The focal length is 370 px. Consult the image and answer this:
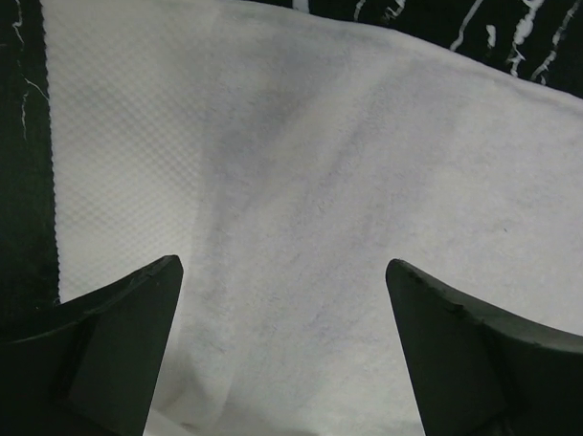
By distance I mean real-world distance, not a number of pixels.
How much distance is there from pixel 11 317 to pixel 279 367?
18.2cm

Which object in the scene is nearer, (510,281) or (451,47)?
(451,47)

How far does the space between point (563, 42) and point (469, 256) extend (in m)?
0.144

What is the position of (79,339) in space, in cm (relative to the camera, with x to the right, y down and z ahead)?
(-4.5, 2.6, 7.9)

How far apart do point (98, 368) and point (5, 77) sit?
0.527ft

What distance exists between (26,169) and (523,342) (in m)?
0.224

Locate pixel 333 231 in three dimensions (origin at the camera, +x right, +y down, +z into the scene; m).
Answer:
(0.027, 0.009, 0.242)

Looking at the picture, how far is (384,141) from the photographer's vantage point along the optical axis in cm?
22.1

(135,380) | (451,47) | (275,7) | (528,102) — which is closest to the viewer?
(135,380)

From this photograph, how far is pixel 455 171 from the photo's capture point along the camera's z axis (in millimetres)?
238

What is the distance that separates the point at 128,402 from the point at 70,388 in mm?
33

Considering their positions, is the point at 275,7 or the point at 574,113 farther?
the point at 574,113

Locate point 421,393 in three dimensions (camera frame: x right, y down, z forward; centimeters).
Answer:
(4.0, 5.5, 11.5)

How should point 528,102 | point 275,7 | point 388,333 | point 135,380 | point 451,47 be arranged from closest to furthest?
point 135,380 → point 275,7 → point 451,47 → point 528,102 → point 388,333

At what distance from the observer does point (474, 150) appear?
0.234 meters

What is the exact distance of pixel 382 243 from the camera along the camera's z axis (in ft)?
0.829

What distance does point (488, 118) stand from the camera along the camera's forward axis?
0.226 metres

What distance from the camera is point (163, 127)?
0.195 metres

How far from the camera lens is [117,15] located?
0.560 feet

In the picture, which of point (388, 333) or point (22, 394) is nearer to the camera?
point (22, 394)

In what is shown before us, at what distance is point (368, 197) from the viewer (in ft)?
0.772

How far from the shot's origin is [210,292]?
0.244 meters

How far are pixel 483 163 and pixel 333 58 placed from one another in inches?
4.73
